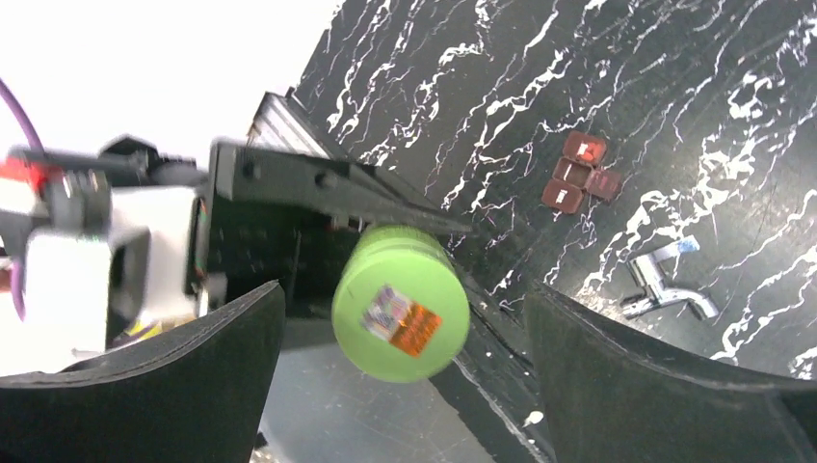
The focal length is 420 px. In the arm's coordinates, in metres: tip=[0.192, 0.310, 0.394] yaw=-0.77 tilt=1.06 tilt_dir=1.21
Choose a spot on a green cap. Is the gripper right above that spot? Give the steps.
Green cap: at (400, 302)
Where the gripper would land: (403, 289)
Error right in the picture ≈ -0.001 m
Error up in the picture ≈ -0.005 m
Picture right, in the arm's axes = (cos(yaw), sin(yaw)) = (cos(-0.77), sin(-0.77)) = (0.718, -0.696)
Picture up, in the arm's axes = (-sin(yaw), cos(yaw)) = (0.696, 0.718)
Move = error right * picture right + error up * picture up = -0.001 * (0.718, -0.696) + (-0.005) * (0.696, 0.718) = (-0.004, -0.003) m
Target = tip + move = (0.192, 0.310) + (-0.004, -0.003) = (0.188, 0.307) m
Distance to move = sqrt((-0.004)^2 + (-0.003)^2) = 0.005 m
Lined up (within 0.02 m)? 0.005 < 0.02, so yes
